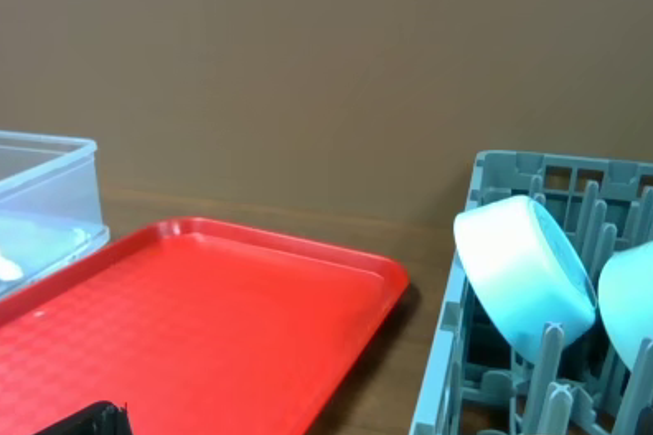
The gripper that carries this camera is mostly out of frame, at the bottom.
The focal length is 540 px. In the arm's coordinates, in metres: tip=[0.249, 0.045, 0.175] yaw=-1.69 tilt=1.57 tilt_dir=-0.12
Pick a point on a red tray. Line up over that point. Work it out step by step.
Red tray: at (206, 325)
Where the gripper would land: below the picture
Error right in the picture ≈ -0.136 m
Error up in the picture ≈ 0.296 m
Picture right, in the arm's axes = (cos(yaw), sin(yaw)) = (cos(-1.69), sin(-1.69)) = (-0.119, -0.993)
Picture up, in the arm's axes = (-sin(yaw), cos(yaw)) = (0.993, -0.119)
Move = error right × picture right + error up × picture up = -0.136 × (-0.119, -0.993) + 0.296 × (0.993, -0.119) = (0.310, 0.100) m
New position = tip + move = (0.249, 0.045) + (0.310, 0.100) = (0.559, 0.145) m
Length of the move = √(0.310² + 0.100²) = 0.326 m
Lined up before moving (within 0.02 m)? 0.326 ≥ 0.02, so no
